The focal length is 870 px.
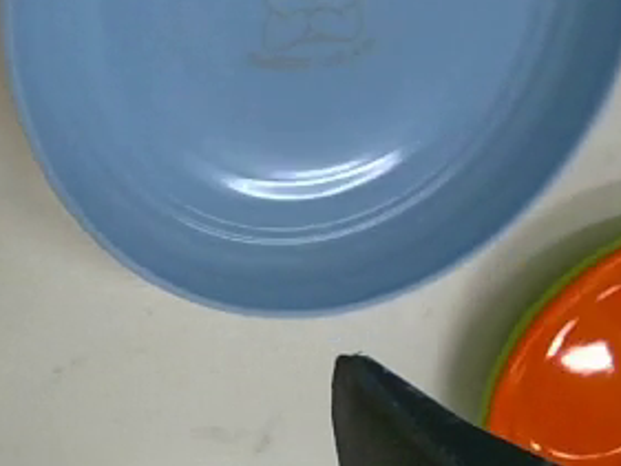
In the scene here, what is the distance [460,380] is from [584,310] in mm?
57

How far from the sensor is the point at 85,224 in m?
0.242

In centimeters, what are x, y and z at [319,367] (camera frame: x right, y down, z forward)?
(0.3, 5.4, 34.8)

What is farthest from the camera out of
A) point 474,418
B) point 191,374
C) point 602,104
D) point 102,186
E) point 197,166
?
point 474,418

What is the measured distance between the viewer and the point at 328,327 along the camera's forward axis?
13.41 inches

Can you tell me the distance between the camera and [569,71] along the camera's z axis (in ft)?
0.994

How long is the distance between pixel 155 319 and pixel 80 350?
30 millimetres

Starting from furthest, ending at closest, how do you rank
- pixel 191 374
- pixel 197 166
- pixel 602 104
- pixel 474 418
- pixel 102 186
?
1. pixel 474 418
2. pixel 191 374
3. pixel 602 104
4. pixel 197 166
5. pixel 102 186

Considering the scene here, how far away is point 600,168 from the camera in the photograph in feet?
1.163

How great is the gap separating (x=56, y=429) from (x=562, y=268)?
0.697 ft

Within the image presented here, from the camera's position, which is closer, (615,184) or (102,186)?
(102,186)

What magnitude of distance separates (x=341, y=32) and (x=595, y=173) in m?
0.131

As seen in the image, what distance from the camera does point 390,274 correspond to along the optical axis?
0.303 m

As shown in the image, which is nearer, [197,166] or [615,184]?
[197,166]

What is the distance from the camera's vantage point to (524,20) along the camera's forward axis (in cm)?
30.3

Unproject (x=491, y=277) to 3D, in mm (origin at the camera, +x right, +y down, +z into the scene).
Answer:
(70, 18, 359)

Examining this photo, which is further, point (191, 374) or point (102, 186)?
point (191, 374)

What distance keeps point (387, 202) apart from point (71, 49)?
0.399 feet

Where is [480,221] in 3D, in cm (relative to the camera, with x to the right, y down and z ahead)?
(5.6, -0.3, 30.7)

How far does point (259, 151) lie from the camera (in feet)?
0.926

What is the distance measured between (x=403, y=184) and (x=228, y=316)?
7.9 cm

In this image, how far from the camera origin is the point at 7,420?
305 mm

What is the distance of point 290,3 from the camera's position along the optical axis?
26.8 centimetres
